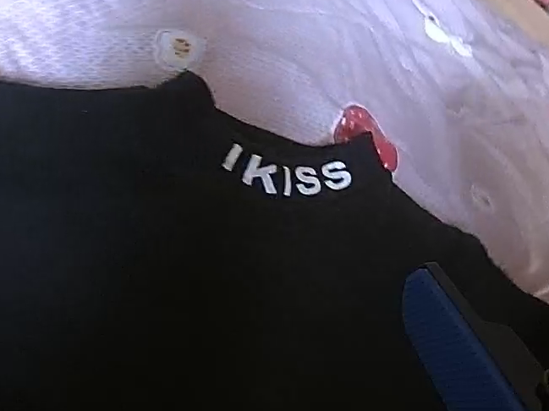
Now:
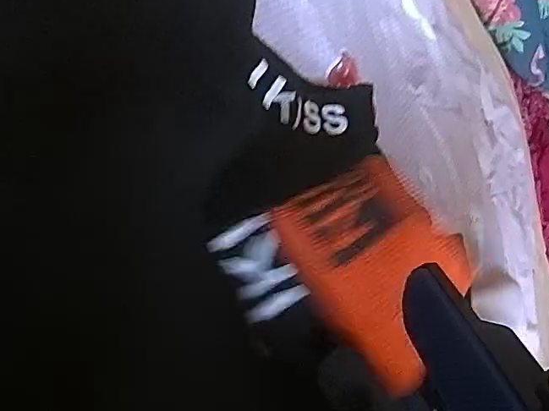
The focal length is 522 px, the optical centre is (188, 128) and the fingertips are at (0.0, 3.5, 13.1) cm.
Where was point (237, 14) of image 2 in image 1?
[195, 112]
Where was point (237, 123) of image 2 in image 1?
[224, 202]
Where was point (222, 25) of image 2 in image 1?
[181, 125]
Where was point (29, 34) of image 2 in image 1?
[2, 177]
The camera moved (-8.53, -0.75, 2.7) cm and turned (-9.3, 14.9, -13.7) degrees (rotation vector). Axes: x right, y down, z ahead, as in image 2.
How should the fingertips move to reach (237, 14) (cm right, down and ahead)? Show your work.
In image 1: (195, 112)
Lens distortion: small
Without the rotation = (195, 112) rotated by (9.3, -14.9, 13.7) degrees = (71, 10)
Parallax in x = 71 - 237 = -166 px
Pixels from centre = 71 - 188 = -117 px
Depth = (focal length × move right - pixels from centre × move ahead) / parallax = (522 × (-8.53) - (-117) × 2.7) / (-166) = (-4452.66 - (-315.9)) / (-166) = -4136.76 / (-166) = 24.9 cm
Right of the camera = (x - centre x) × depth / focal length = (237 - 188) × 24.9 / 522 = 2.3 cm
Down from the camera = (y - centre y) × depth / focal length = (14 - 128) × 24.9 / 522 = -5.4 cm
Offset = (right, down, depth) - fingertips = (2.3, -5.4, 24.9) - (0.0, 3.5, 13.1) = (2.3, -8.9, 11.8) cm
If I closed now, would that point be between the fingertips? no
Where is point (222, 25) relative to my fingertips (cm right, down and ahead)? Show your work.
In image 1: (181, 125)
Lens distortion: small
Without the rotation = (181, 125) rotated by (9.3, -14.9, 13.7) degrees = (53, 19)
Parallax in x = 53 - 222 = -169 px
Pixels from centre = 53 - 188 = -135 px
Depth = (focal length × move right - pixels from centre × move ahead) / parallax = (522 × (-8.53) - (-135) × 2.7) / (-169) = (-4452.66 - (-364.5)) / (-169) = -4088.16 / (-169) = 24.2 cm
Right of the camera = (x - centre x) × depth / focal length = (222 - 188) × 24.2 / 522 = 1.6 cm
Down from the camera = (y - centre y) × depth / focal length = (25 - 128) × 24.2 / 522 = -4.8 cm
Offset = (right, down, depth) - fingertips = (1.6, -4.8, 24.2) - (0.0, 3.5, 13.1) = (1.6, -8.3, 11.1) cm
If I closed now, would that point be between the fingertips? no
